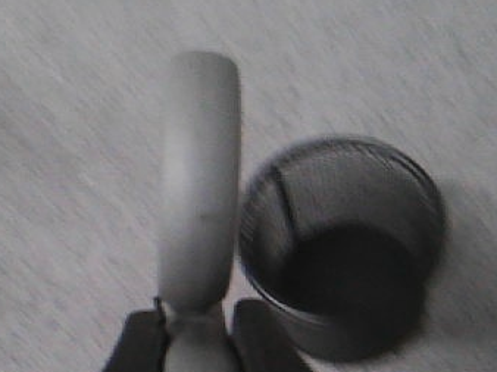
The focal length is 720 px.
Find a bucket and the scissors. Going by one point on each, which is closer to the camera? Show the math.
Bucket: pixel (341, 249), depth ~ 40.0 cm
Scissors: pixel (202, 175), depth ~ 9.5 cm
Depths: 9.5 < 40.0
Closer: scissors
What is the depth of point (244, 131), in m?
0.455
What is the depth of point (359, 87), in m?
0.451
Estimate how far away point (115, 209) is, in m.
0.450
